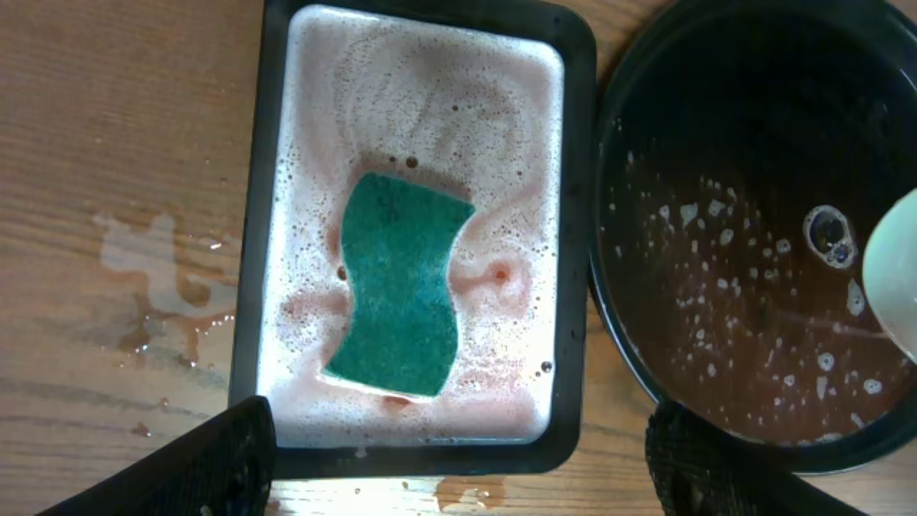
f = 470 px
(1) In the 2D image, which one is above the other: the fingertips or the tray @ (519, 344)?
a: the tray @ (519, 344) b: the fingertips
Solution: a: the tray @ (519, 344)
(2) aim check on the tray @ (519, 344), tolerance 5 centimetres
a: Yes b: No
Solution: b: No
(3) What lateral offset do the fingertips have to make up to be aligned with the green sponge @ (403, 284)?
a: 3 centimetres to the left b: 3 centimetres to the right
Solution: a: 3 centimetres to the left
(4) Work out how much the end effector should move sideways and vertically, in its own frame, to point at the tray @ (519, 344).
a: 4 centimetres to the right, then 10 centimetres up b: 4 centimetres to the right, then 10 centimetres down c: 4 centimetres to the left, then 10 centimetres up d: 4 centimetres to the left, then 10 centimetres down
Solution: b: 4 centimetres to the right, then 10 centimetres down
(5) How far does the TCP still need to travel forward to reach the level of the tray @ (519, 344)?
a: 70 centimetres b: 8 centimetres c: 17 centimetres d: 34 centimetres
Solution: c: 17 centimetres
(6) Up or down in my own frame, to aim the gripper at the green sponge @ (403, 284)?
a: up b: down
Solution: b: down
